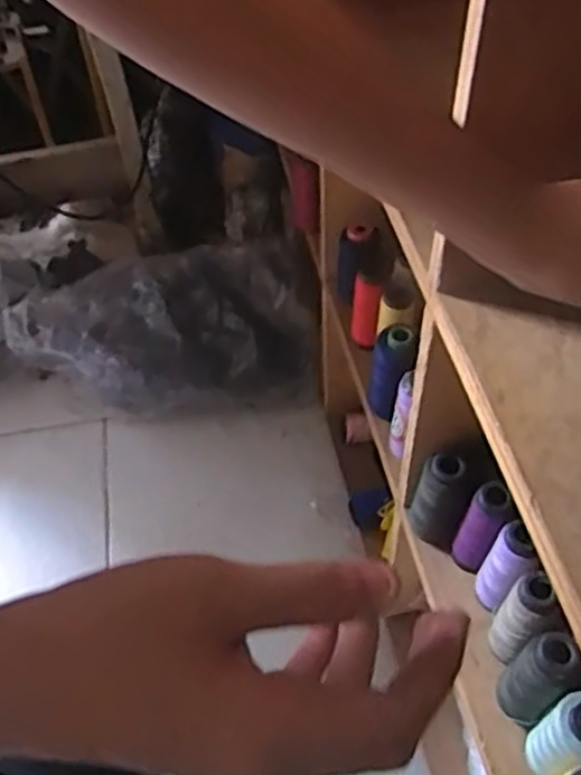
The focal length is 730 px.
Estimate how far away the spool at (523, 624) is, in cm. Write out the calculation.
Edges: (488, 641), (553, 588)
True size ≈ 7.0 cm
Apparent size = √((553 − 488)² + (641 − 588)²) = 84 px
Distance = focal length × true size / apparent size = 730 × 7.0 / 84 = 60.8 cm
